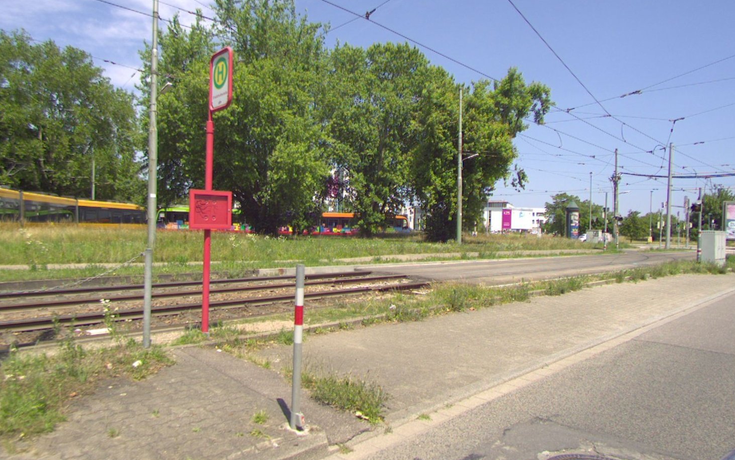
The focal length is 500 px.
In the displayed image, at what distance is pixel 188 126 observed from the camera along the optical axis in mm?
42457

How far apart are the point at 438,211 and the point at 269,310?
107 ft

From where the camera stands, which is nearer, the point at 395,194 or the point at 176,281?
the point at 176,281

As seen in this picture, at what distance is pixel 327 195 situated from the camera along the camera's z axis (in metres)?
58.9

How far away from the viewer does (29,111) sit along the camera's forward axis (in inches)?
2112

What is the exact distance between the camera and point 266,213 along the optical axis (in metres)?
42.2

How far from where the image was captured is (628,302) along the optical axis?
11389 mm

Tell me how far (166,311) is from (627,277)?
13545 mm

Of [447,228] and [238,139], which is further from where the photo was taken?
[447,228]

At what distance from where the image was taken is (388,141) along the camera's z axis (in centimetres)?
4196

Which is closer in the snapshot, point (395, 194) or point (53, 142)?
point (395, 194)

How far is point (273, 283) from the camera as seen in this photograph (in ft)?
42.5

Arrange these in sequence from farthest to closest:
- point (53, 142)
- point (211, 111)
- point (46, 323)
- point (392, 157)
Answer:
point (53, 142), point (392, 157), point (46, 323), point (211, 111)

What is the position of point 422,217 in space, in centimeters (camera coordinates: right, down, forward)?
(429, -96, 4041)

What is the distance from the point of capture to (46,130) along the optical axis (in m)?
54.5

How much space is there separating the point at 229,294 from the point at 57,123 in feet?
190

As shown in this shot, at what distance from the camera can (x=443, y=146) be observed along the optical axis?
3694cm

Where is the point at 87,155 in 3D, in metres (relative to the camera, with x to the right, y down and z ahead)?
(-33.84, -8.69, 57.36)

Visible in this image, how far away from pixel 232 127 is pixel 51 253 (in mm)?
21526

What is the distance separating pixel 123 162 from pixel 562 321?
204 ft

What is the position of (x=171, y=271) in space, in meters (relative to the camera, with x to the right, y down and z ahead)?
(-5.03, 1.02, 12.43)

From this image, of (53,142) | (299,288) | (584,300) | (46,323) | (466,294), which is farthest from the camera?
(53,142)

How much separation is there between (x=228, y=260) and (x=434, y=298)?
8.06 metres
